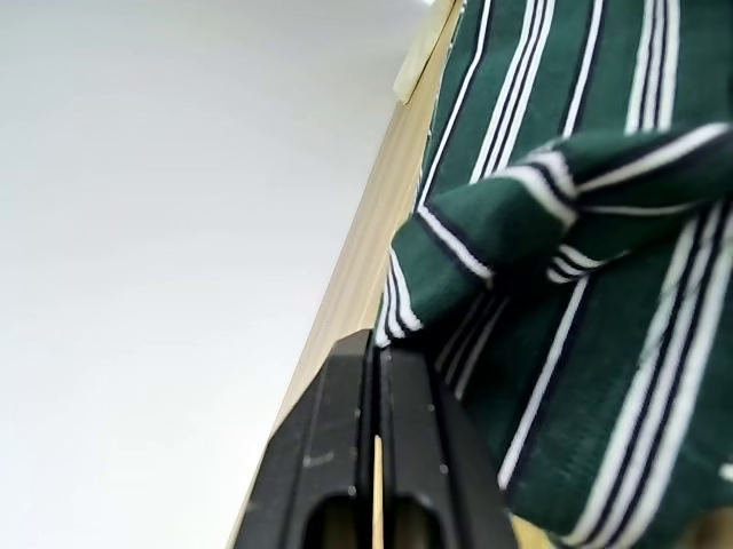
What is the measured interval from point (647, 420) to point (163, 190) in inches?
26.96

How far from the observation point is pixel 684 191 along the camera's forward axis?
67mm

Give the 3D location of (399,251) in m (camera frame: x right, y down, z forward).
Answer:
(0.007, -0.011, 0.082)

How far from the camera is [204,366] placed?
58.9 cm

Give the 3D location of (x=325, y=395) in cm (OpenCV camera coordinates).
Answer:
(-0.8, 1.8, 6.3)

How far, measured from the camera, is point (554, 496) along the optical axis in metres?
0.071

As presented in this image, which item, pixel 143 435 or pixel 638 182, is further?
pixel 143 435

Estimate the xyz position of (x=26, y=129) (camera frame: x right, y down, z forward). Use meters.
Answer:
(-0.530, -0.258, 0.523)

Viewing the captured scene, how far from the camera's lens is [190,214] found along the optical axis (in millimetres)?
596

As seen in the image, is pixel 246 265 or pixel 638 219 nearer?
pixel 638 219

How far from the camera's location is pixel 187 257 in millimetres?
589

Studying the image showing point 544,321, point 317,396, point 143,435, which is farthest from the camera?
point 143,435

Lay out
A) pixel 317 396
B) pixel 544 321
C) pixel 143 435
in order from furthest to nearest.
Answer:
pixel 143 435 → pixel 544 321 → pixel 317 396

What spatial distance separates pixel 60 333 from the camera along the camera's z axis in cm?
52.1

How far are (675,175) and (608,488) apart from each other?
0.061 meters

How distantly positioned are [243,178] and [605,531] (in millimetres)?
681

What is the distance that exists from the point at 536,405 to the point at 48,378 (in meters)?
0.684

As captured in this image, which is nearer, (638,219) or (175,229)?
(638,219)

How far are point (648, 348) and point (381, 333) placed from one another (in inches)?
2.33

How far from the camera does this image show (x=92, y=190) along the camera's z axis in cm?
54.4

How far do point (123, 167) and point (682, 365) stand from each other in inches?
28.05

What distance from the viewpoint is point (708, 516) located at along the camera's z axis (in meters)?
0.078

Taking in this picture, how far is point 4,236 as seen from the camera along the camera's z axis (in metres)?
0.499
